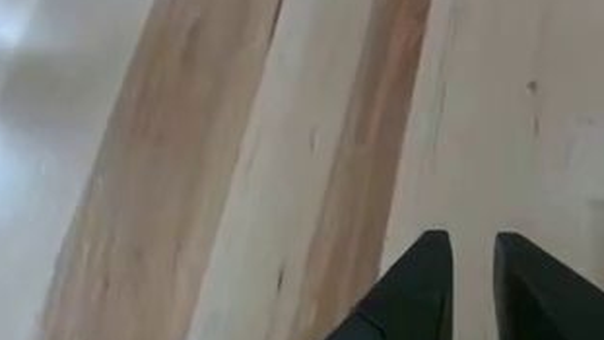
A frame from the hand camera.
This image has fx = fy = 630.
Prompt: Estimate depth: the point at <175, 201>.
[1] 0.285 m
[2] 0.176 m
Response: 2

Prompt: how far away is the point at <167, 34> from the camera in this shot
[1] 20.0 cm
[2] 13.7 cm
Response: 1

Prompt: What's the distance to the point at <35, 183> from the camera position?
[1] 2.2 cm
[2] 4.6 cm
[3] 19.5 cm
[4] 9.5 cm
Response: 3

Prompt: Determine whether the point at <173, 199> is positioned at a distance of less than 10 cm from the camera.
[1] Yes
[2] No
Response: 2

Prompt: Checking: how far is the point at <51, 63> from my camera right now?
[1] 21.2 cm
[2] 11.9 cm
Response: 1

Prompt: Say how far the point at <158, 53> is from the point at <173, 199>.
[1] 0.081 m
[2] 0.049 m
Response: 2

